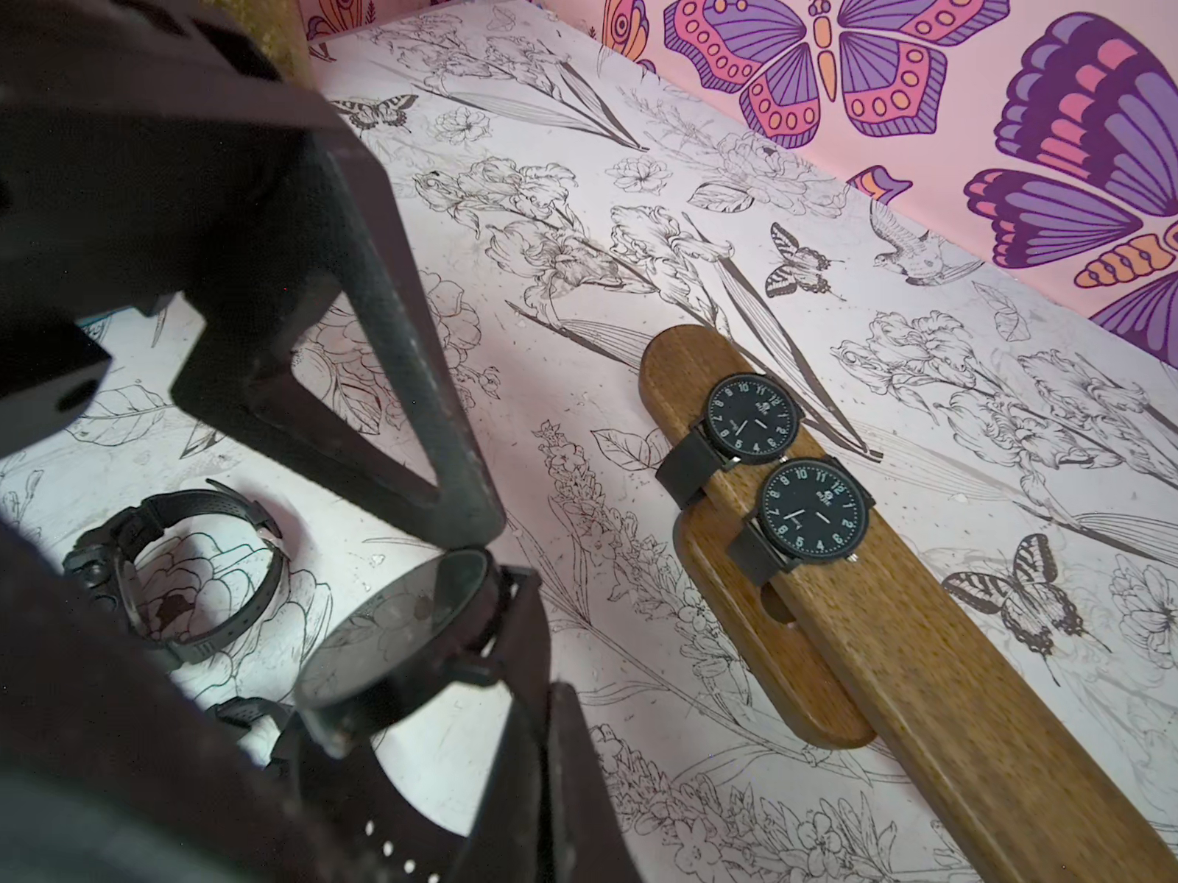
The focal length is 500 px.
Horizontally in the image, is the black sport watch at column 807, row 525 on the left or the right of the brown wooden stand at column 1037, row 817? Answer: left
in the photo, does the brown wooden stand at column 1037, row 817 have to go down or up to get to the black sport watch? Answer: up
